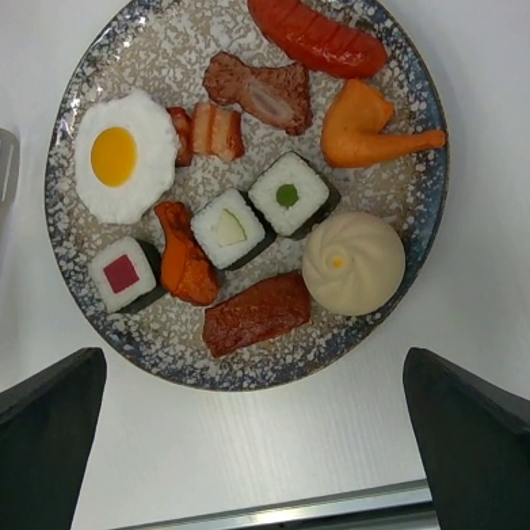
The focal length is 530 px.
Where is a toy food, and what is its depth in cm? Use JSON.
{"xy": [119, 159], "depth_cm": 35.2}
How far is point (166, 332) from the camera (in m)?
0.364
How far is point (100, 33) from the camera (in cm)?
36.2
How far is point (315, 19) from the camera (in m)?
0.303
